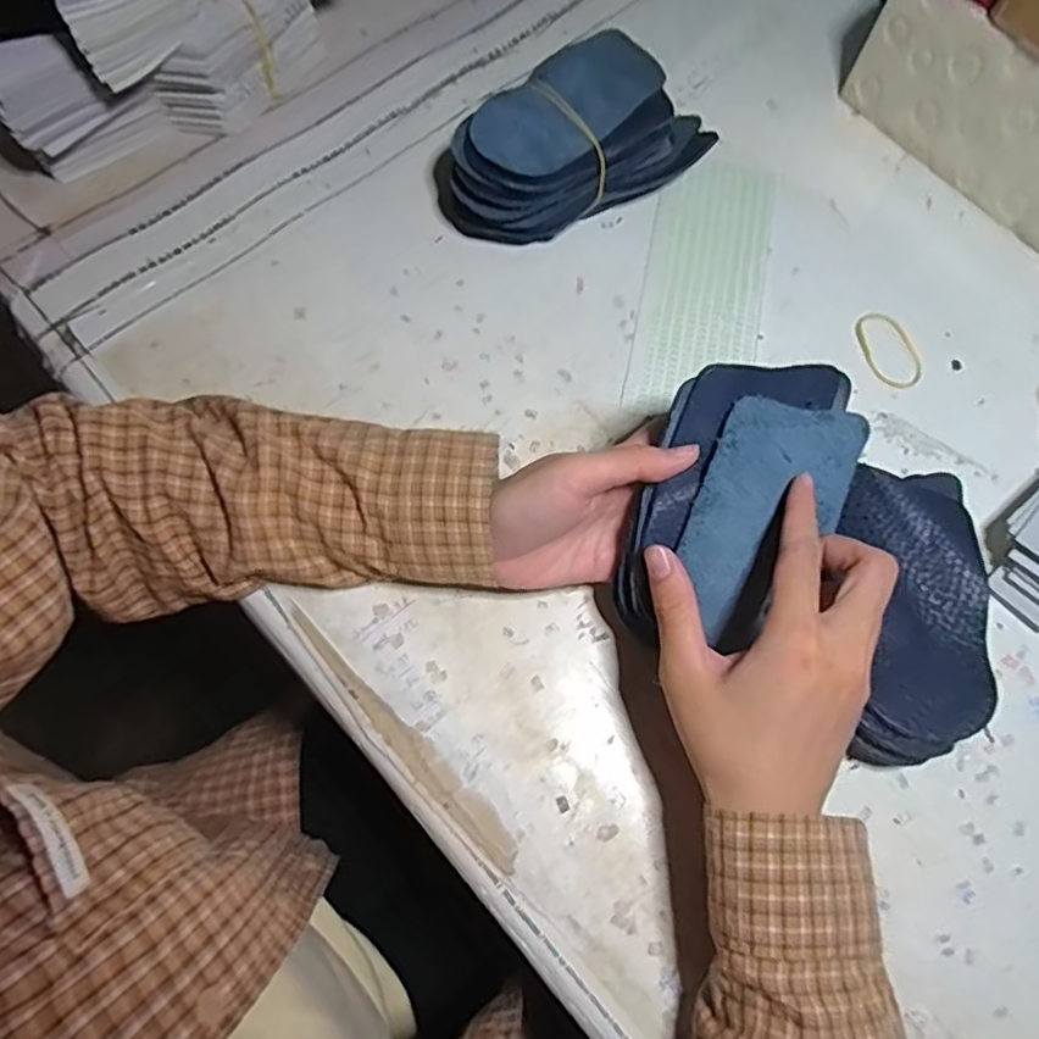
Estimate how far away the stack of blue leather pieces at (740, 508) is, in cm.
33.1
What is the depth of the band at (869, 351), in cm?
43.9
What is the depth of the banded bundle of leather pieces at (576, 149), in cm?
44.4
